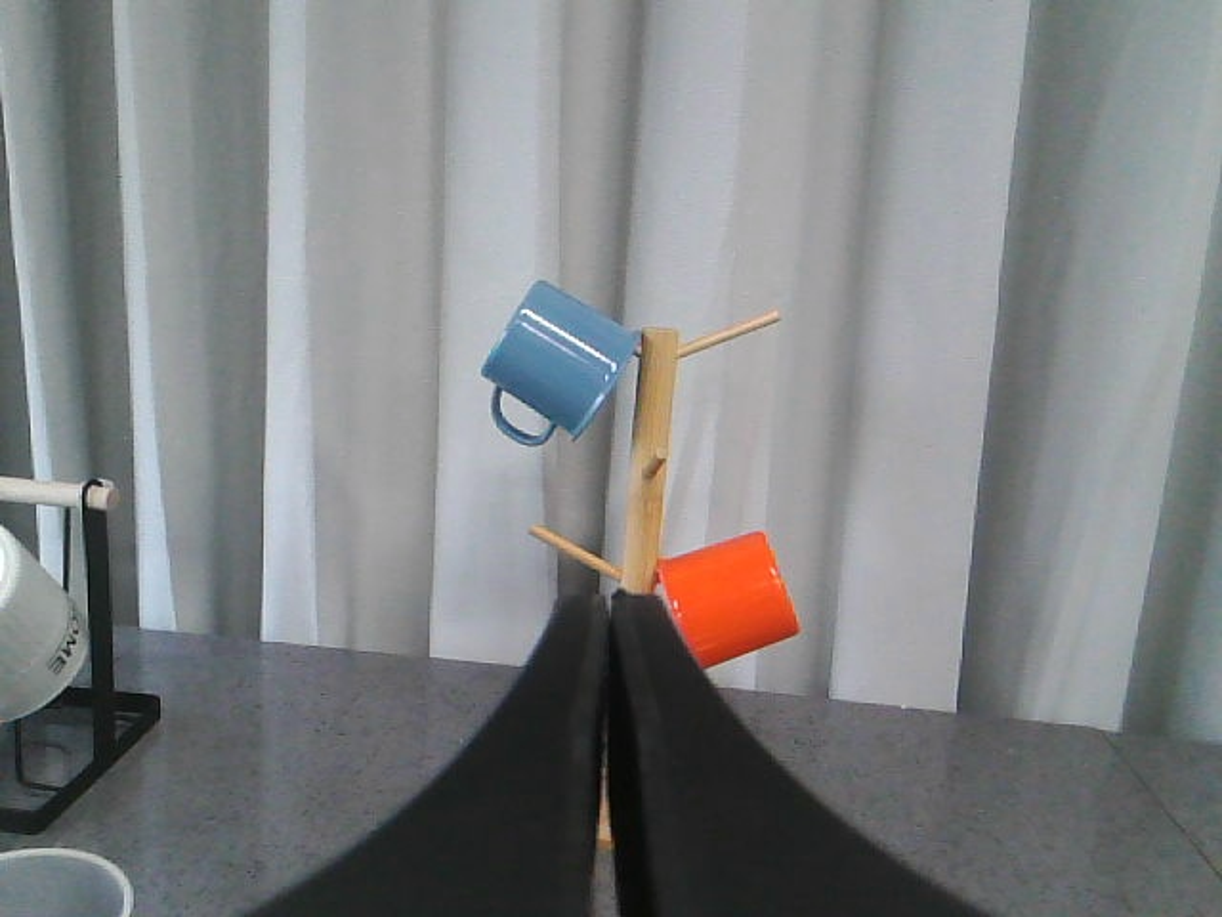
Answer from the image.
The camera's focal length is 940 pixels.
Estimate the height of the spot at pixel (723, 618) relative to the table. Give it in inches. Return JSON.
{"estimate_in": 5.1}
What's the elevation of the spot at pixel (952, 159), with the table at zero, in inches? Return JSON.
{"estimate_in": 15.6}
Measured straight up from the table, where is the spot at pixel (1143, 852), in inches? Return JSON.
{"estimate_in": 0.0}
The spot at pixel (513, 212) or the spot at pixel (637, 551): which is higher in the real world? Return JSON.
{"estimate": "spot at pixel (513, 212)"}
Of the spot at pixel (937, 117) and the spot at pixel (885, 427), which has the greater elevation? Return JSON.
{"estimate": "spot at pixel (937, 117)"}
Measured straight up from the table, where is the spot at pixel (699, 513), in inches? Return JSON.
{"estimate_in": 5.4}
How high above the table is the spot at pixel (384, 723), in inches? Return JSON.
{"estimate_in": 0.0}
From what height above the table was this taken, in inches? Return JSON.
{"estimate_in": 13.7}
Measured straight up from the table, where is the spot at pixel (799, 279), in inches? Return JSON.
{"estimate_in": 12.3}
